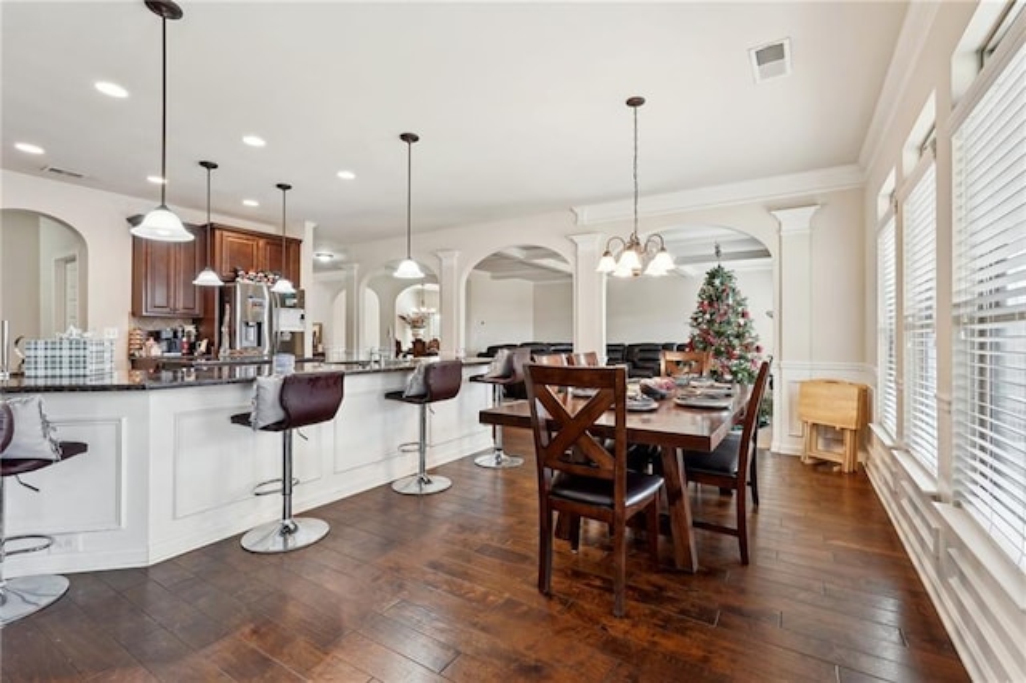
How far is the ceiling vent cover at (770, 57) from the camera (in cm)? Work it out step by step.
Edges: (751, 63), (790, 54)
True span ≈ 21.3 cm
Span in pixels = sqrt((790 - 751)^2 + (63 - 54)^2) = 40 px
Focal length ≈ 490 px
Depth = focal length * true span / span in pixels = 490 * 21.3 / 40 = 260.9 cm
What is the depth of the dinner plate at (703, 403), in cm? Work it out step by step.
Edges: (674, 401), (732, 403)
True span ≈ 31.0 cm
Span in pixels = sqrt((732 - 674)^2 + (403 - 401)^2) = 58 px
Depth = focal length * true span / span in pixels = 490 * 31.0 / 58 = 261.9 cm
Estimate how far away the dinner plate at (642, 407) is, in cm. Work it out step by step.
Edges: (626, 406), (658, 406)
True span ≈ 16.3 cm
Span in pixels = 658 - 626 = 32 px
Depth = focal length * true span / span in pixels = 490 * 16.3 / 32 = 249.6 cm
